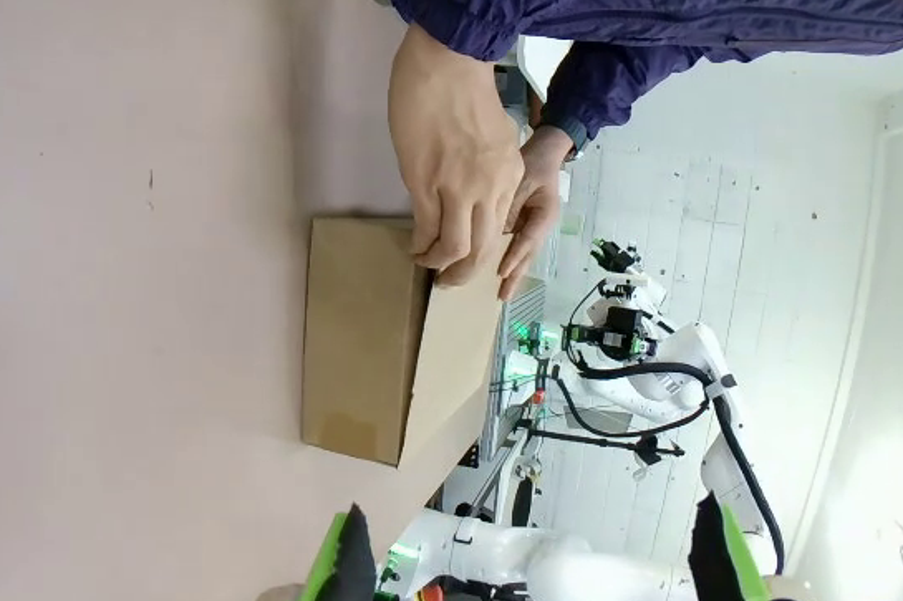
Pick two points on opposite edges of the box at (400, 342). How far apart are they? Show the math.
Actual size ≈ 17.6 cm
Edge pixels: (391, 464), (409, 226)
Size in the image = √((409 − 391)² + (464 − 226)²) = 239 px
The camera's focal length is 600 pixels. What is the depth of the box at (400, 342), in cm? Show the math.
Depth = focal length × actual size ÷ size in the image = 600 × 17.6 ÷ 239 = 44.2 cm
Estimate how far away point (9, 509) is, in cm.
19.2
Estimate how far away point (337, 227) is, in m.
0.418
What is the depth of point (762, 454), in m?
3.272
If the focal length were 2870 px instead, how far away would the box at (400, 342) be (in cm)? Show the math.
Depth = focal length × actual size ÷ size in the image = 2870 × 17.6 ÷ 239 = 211.3 cm
